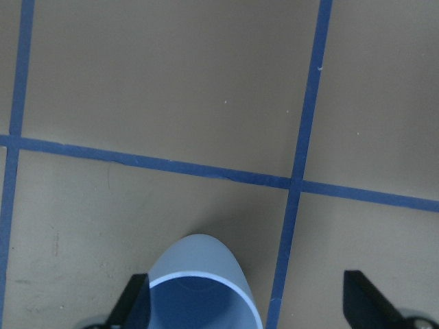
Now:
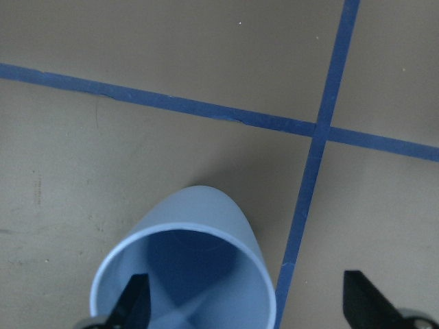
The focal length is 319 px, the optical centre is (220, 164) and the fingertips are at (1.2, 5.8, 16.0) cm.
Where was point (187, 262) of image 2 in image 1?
[188, 302]
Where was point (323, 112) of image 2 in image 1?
[296, 168]
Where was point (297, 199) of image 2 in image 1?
[279, 242]
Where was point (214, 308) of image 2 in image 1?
out of view
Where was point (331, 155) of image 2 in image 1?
[305, 203]
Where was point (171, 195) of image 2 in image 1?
[172, 244]
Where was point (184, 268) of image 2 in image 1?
[186, 308]
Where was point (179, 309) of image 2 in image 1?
out of view
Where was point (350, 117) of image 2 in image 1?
[318, 172]
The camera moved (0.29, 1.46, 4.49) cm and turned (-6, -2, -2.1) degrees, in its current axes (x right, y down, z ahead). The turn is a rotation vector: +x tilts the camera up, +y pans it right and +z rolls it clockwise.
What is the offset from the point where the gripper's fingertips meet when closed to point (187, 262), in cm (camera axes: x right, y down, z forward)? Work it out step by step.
Match in image 1: (188, 302)
Lens distortion: small
Without the rotation = (188, 302) rotated by (6, 2, 2.1) degrees = (196, 263)
Disparity in x = 196 − 187 = 9 px, too small to triangulate
Depth by eye ≈ 22.1 cm
Right of the camera = (x − centre x) × depth ÷ focal length = (187 − 220) × 22.1 ÷ 319 = -2.3 cm
Down from the camera = (y − centre y) × depth ÷ focal length = (262 − 164) × 22.1 ÷ 319 = 6.8 cm
Offset = (right, down, depth) − fingertips = (-2.3, 6.8, 22.1) − (1.2, 5.8, 16.0) = (-3.5, 1.0, 6.1) cm
Would the fingertips close on that exact spot? no
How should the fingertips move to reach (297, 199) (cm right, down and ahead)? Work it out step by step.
Match in image 1: (279, 242)
Lens distortion: small
Without the rotation = (279, 242) rotated by (6, 2, 2.1) degrees = (287, 210)
Disparity in y = 210 − 199 = 11 px
Pixels from centre = 210 − 164 = 46 px
Depth = (focal length × move down − pixels from centre × move ahead) ÷ disparity = (319 × 1.46 − 46 × 4.49) ÷ 11 = (465.74 − 206.54) ÷ 11 = 259.2 ÷ 11 = 23.6 cm
Right of the camera = (x − centre x) × depth ÷ focal length = (297 − 220) × 23.6 ÷ 319 = 5.7 cm
Down from the camera = (y − centre y) × depth ÷ focal length = (199 − 164) × 23.6 ÷ 319 = 2.6 cm
Offset = (right, down, depth) − fingertips = (5.7, 2.6, 23.6) − (1.2, 5.8, 16.0) = (4.5, -3.2, 7.6) cm
Would the fingertips close on that exact spot? no
